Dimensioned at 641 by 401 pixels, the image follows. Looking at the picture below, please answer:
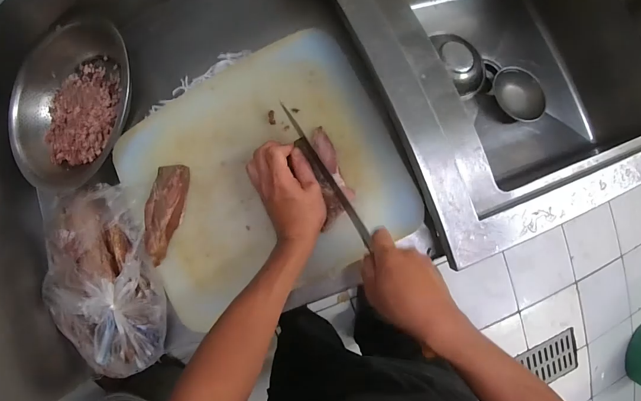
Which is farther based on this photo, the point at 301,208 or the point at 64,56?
the point at 64,56

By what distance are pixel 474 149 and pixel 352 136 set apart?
6.61 inches

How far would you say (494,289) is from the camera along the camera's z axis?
3.991 ft

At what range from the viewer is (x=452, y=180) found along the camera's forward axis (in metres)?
0.43

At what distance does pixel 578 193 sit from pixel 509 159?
1.222ft

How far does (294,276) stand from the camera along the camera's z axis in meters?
0.41

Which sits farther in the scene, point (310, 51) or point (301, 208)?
point (310, 51)

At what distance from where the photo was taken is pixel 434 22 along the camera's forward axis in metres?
0.78

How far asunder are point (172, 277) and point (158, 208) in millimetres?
109

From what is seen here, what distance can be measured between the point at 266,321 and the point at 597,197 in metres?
0.48

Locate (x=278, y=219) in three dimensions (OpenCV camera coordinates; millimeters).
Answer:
(-51, 23, 439)

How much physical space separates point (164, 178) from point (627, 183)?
2.209 ft

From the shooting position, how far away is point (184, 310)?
49.1 centimetres

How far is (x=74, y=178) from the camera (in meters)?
0.49

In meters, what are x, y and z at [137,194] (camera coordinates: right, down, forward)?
(-0.279, -0.018, 0.506)

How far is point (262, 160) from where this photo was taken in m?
0.44

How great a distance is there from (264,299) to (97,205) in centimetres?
31.1

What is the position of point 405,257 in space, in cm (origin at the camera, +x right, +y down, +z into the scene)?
(8.9, 5.9, 36.9)

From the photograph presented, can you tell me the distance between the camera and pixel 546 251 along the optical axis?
118.4cm

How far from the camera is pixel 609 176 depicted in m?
0.41
